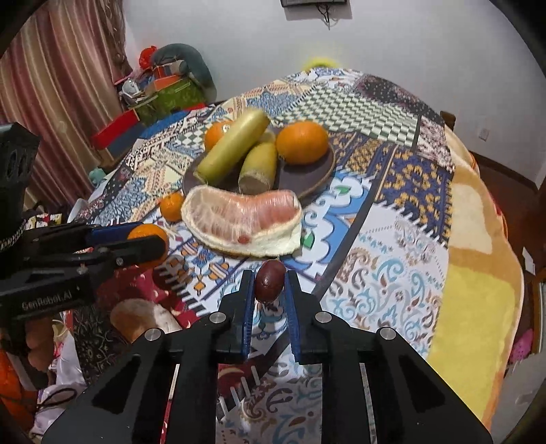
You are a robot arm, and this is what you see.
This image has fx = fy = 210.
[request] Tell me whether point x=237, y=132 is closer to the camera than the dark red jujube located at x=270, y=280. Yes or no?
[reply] no
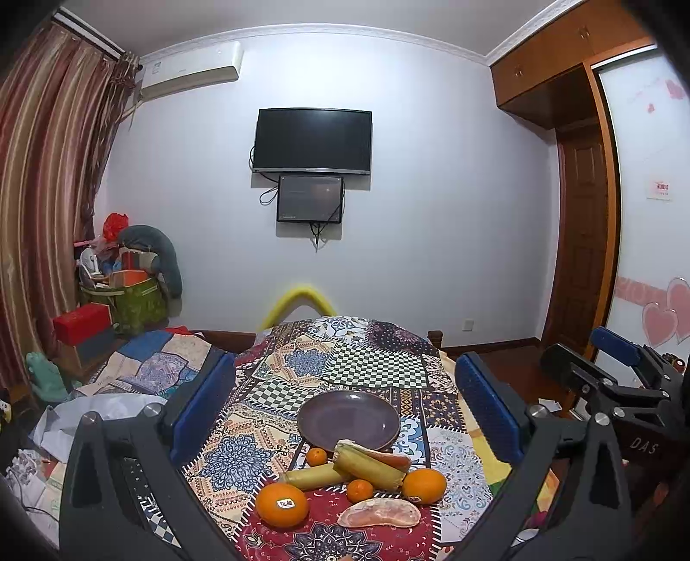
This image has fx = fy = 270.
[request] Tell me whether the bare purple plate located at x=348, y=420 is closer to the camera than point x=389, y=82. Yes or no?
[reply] yes
